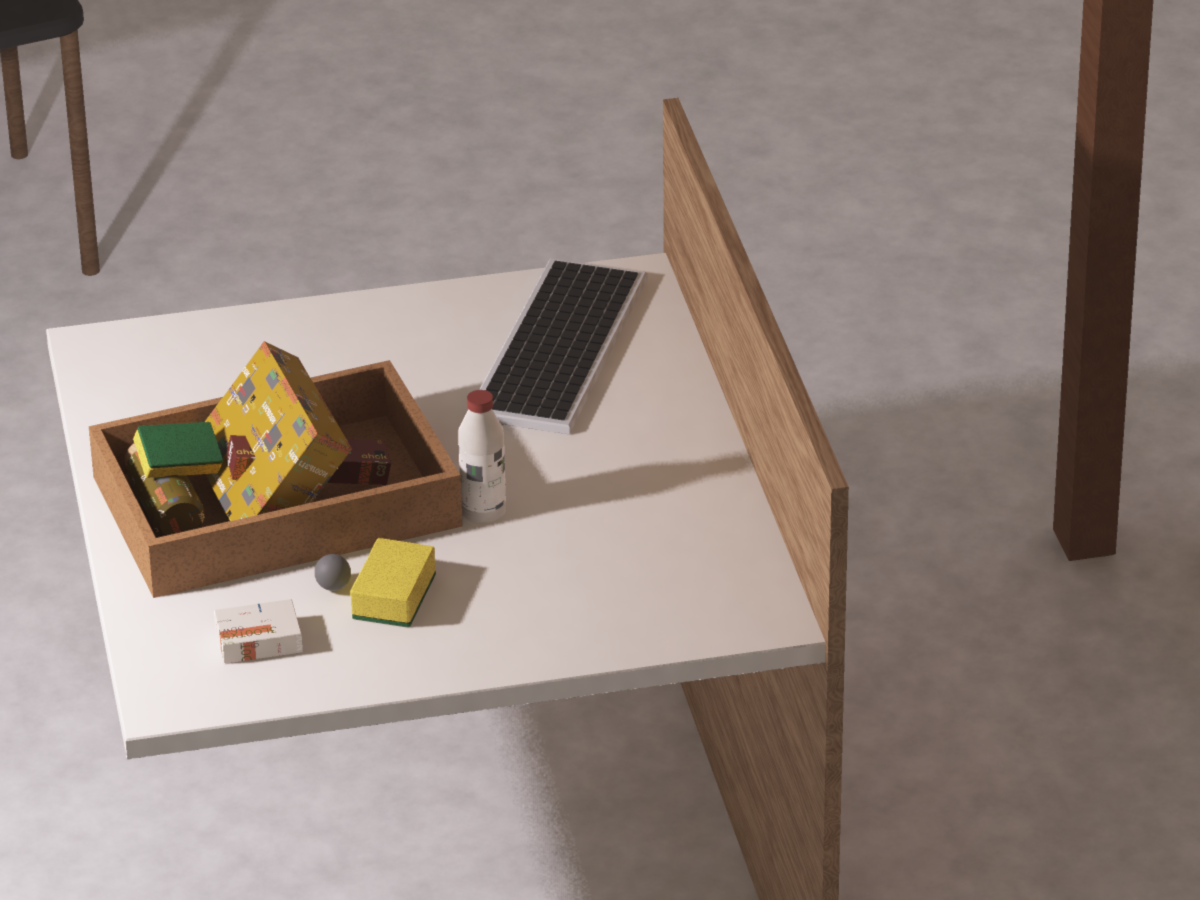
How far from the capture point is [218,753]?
5.92 m

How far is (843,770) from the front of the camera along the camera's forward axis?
587.4 cm

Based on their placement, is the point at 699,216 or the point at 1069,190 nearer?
the point at 699,216

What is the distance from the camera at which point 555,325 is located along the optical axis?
18.240ft

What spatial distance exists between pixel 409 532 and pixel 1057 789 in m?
1.09

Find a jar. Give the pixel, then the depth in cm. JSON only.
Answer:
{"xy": [165, 498], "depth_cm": 518.8}

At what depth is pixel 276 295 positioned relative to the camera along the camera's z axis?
6.83 m

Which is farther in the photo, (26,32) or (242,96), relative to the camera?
(242,96)

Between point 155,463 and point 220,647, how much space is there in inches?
10.71

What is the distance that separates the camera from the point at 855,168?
7.12 m

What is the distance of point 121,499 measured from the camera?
5.19 meters

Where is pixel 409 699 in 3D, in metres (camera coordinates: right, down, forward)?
(-0.214, 0.280, 4.973)

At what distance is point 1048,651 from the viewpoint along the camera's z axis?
239.30 inches

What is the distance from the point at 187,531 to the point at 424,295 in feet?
2.17

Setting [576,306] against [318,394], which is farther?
[576,306]

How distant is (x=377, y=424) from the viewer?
541.1 cm

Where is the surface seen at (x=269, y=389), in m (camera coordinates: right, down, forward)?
(-0.391, -0.072, 5.233)

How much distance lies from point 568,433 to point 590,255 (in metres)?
1.55
